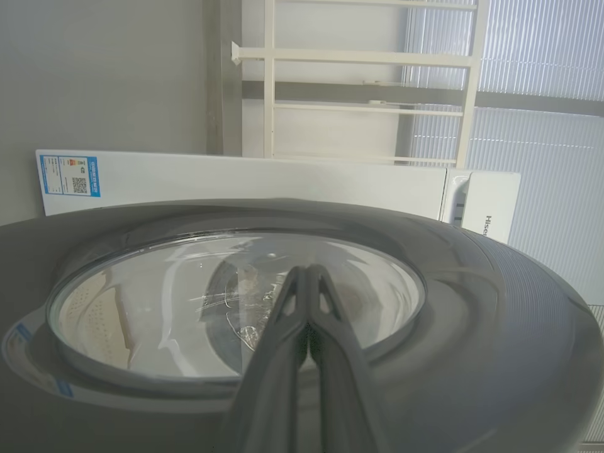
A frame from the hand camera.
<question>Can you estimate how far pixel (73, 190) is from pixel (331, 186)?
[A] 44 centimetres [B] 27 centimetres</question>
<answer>A</answer>
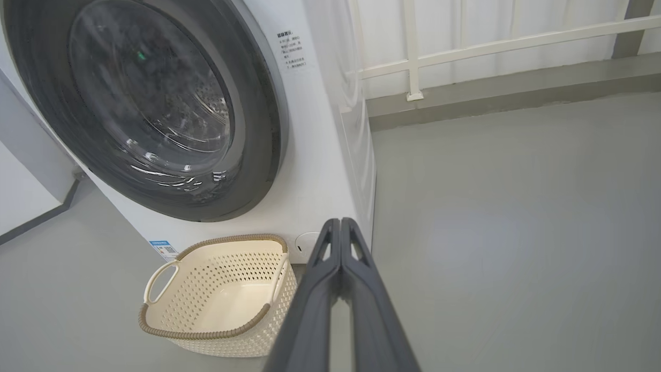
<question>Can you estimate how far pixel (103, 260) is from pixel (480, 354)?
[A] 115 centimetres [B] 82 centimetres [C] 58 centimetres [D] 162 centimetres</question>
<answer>A</answer>
